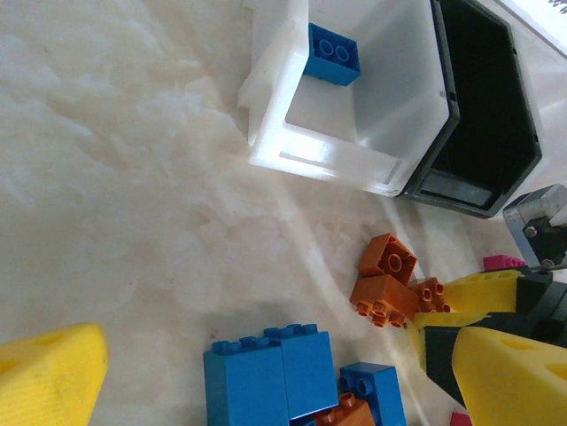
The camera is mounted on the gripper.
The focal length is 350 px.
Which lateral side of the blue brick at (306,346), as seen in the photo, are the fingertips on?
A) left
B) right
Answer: A
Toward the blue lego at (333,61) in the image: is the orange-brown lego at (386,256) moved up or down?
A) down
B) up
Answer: B
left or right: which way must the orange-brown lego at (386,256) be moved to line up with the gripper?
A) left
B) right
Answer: A
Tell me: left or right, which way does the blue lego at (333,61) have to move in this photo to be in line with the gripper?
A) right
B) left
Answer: B
